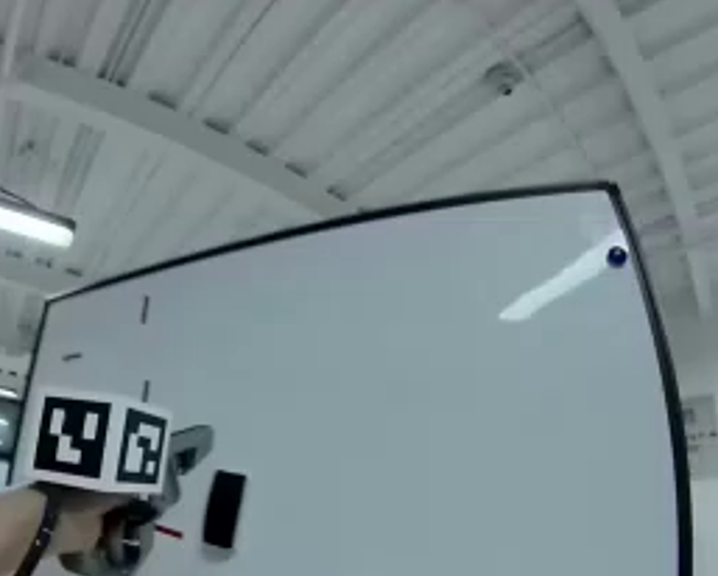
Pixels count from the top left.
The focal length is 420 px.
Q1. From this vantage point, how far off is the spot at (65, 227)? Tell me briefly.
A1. Roughly 177 centimeters from the viewpoint.

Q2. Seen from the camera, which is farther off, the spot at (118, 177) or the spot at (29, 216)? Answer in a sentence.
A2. The spot at (118, 177) lies farther out.

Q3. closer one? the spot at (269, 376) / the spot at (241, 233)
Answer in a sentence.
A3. The spot at (269, 376) is closer.

